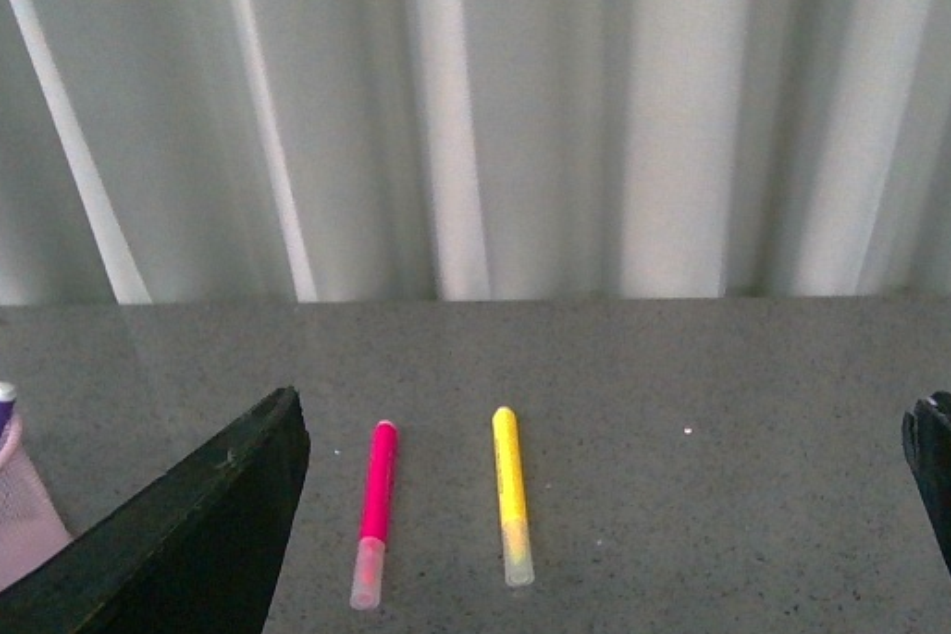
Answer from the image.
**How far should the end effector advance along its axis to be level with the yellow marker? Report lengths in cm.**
23.3 cm or so.

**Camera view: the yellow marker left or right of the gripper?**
I'd say left.

